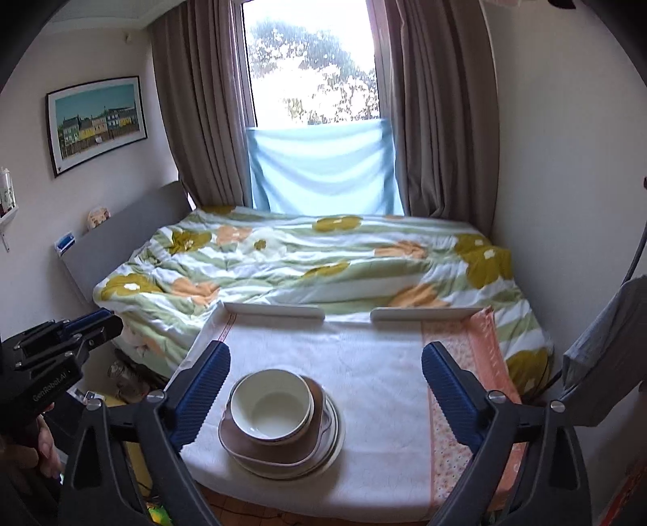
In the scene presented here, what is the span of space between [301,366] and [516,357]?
62.4 centimetres

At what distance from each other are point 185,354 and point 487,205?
1.650 meters

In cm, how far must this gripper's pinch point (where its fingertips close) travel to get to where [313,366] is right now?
36.2

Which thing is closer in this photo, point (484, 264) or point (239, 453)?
point (239, 453)

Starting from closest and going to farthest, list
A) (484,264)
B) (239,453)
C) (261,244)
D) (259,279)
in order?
(239,453) < (484,264) < (259,279) < (261,244)

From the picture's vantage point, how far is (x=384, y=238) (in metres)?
1.138

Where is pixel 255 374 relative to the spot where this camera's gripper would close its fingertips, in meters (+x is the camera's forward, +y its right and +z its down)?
(0.209, -0.103, 0.107)

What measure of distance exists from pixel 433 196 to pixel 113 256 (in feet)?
5.984

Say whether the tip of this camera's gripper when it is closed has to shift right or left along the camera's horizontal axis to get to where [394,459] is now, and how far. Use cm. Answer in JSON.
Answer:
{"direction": "right", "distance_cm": 10.8}

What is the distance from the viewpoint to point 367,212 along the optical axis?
163.2 centimetres

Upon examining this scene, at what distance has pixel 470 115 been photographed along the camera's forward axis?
953mm

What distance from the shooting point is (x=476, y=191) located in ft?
3.878

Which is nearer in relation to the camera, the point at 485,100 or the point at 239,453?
the point at 239,453

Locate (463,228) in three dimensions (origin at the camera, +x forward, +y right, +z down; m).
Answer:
(1.166, 0.746, -0.259)

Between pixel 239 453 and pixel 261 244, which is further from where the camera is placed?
pixel 261 244

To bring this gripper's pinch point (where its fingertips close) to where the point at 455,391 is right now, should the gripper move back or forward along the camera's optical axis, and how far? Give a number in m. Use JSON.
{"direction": "back", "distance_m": 0.057}

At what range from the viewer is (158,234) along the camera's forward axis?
1.131m

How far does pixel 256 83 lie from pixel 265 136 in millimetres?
416

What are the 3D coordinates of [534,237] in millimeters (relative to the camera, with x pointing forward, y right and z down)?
(804, 945, -175)

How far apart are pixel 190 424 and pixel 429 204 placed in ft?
5.124

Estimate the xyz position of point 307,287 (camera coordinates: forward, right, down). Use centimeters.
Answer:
(87.9, -5.8, 3.6)

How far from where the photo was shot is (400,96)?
3.455 ft

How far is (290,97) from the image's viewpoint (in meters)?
1.301

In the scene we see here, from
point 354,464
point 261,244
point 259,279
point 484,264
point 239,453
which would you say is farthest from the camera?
point 261,244

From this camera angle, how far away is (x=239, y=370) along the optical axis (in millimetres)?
467

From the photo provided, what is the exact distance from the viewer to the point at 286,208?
1.725 m

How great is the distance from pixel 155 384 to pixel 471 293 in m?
1.610
